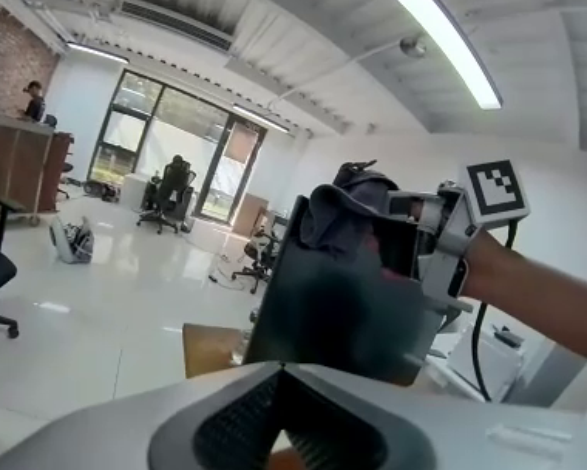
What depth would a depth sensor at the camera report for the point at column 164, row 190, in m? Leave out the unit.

3.12

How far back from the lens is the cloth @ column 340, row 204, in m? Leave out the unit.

0.23

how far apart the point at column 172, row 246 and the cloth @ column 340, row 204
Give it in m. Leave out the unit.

3.23

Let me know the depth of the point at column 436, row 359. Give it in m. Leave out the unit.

1.02

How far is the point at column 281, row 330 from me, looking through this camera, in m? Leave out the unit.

0.28

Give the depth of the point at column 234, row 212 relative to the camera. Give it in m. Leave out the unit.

5.48

